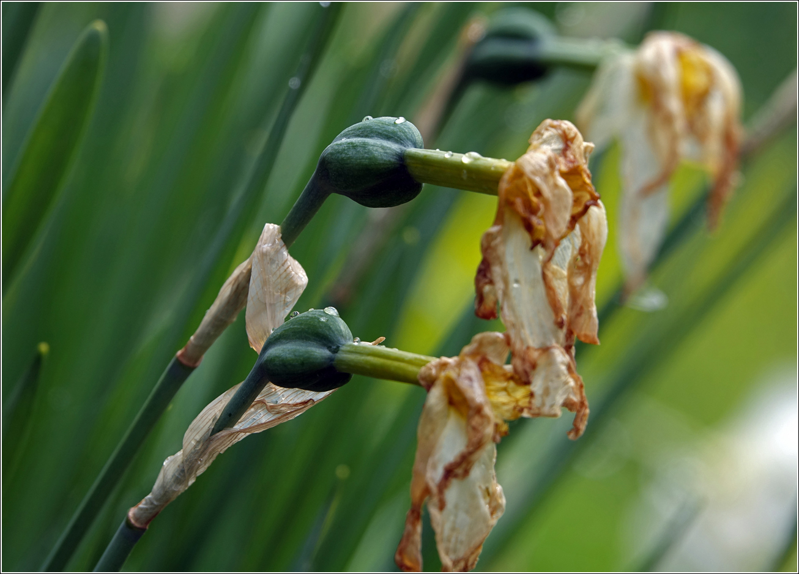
[request] how far away is the swollen green capsule at [360, 170] from the camera in this shot
Don't use digits.
[reply] five inches
[request] What's the distance to point [314, 357] from the camera position? Don't use digits.
[reply] five inches
[request] Looking at this photo, what's the depth of the drooping flower head at [546, 266]? Don't use digits.
[reply] five inches
[request] What's the range from the camera to point [350, 346]? Don't use digits.
[reply] five inches
[request] Answer this for the image: point [44, 184] closer to the camera than the flower stem at [456, 169]?
[reply] nope
